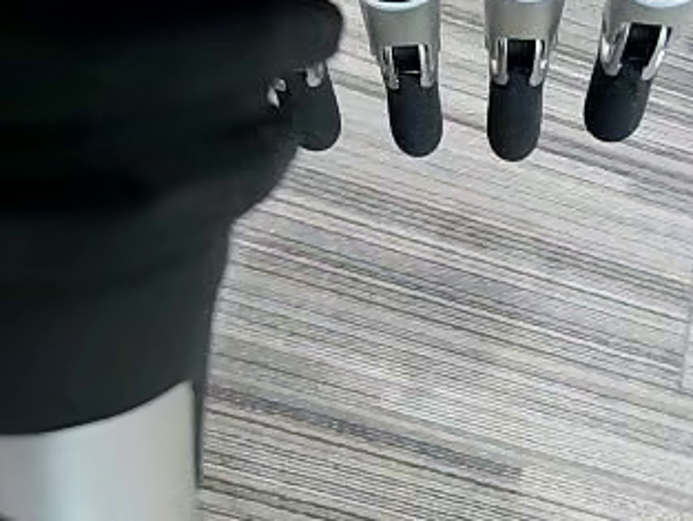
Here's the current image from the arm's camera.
Tell me: the spot at (120, 327) or the spot at (375, 284), which is nearer the camera?
Answer: the spot at (120, 327)
Give the depth of the spot at (574, 457) relative to the camera. No need to be exact. Say it as you would aloud.
Answer: fifty-seven centimetres
Camera distance of the spot at (501, 428)? No need to be exact. Say it as you would aloud.
Answer: fifty-eight centimetres
How far back from the lens is the spot at (638, 229)? No need to be exact. Say it as you would aloud.
Answer: sixty-five centimetres
how far the spot at (397, 371) from the spot at (375, 284)
No need to be exact. Say it as you would aloud.
Answer: eight centimetres
Is the spot at (266, 307) nearer than 40 centimetres to the camera or not?
Answer: no
